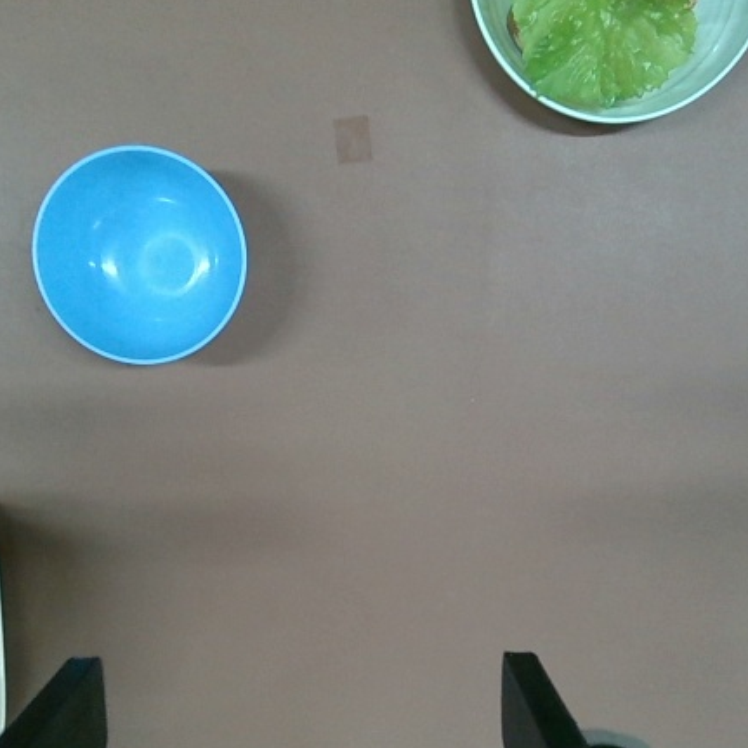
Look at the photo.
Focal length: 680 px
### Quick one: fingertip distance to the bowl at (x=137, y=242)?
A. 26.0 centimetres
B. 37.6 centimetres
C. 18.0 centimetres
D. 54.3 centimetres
B. 37.6 centimetres

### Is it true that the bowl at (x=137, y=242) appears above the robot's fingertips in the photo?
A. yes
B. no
A. yes

